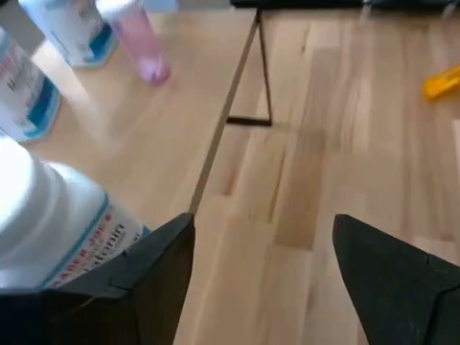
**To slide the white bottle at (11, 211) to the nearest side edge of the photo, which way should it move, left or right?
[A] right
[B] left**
B

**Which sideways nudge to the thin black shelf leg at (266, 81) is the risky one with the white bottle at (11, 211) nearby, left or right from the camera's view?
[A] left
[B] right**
A

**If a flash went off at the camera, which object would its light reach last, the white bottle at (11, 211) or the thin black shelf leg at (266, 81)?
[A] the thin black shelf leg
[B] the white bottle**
A

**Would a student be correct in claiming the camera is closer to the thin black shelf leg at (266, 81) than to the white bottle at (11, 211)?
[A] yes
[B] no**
B

